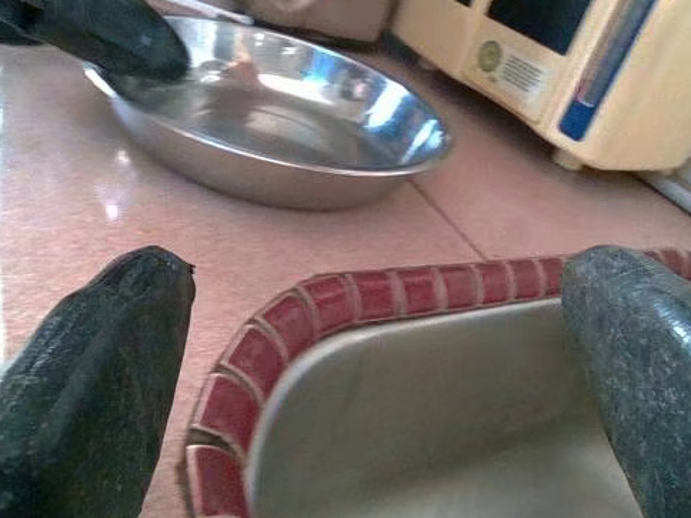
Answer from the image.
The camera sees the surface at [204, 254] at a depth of 200 mm.
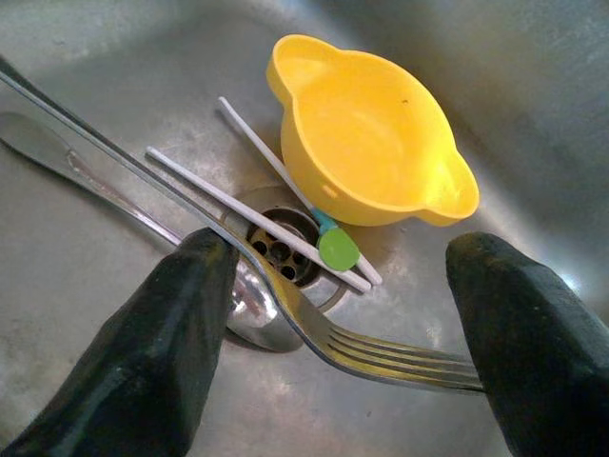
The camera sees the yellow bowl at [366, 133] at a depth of 240 mm.
